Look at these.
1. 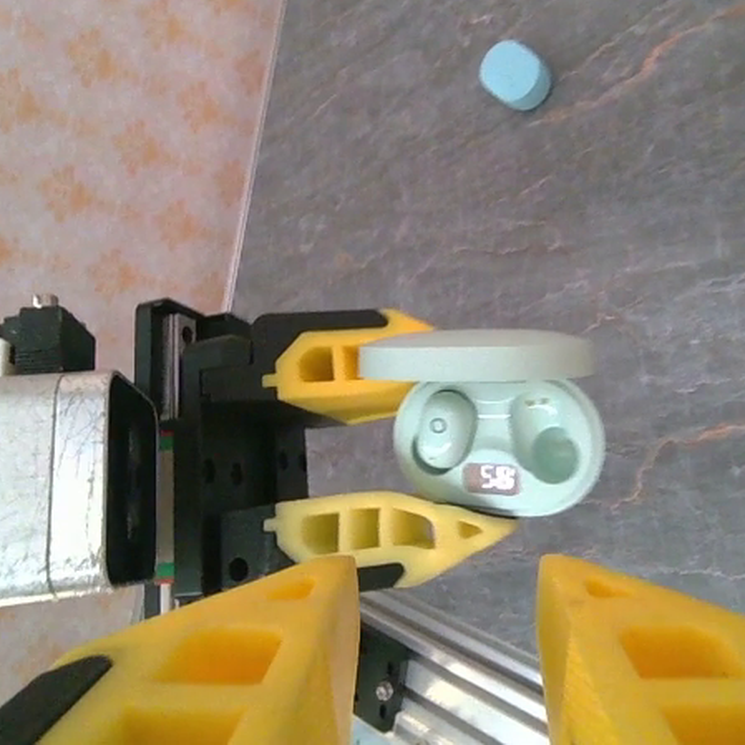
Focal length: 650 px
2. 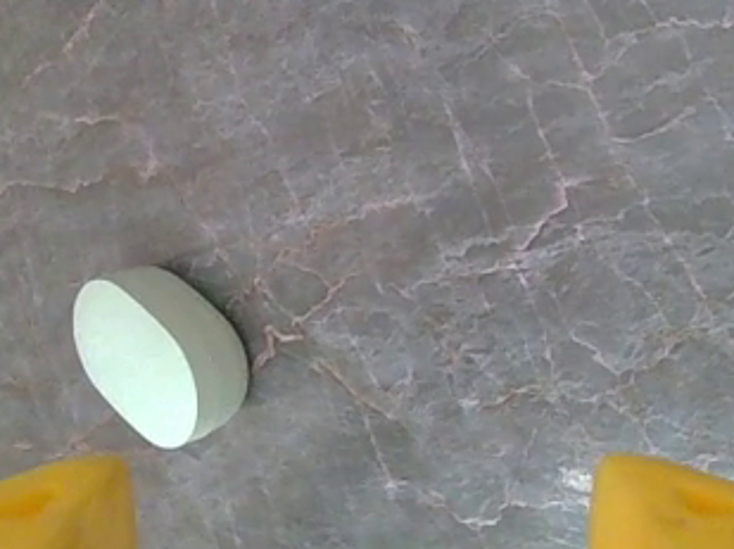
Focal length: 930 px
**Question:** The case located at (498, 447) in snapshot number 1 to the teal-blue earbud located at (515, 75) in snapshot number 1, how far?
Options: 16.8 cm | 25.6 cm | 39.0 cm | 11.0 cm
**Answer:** 39.0 cm

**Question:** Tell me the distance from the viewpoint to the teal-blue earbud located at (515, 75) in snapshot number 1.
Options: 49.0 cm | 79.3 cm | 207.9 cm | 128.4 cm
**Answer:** 49.0 cm

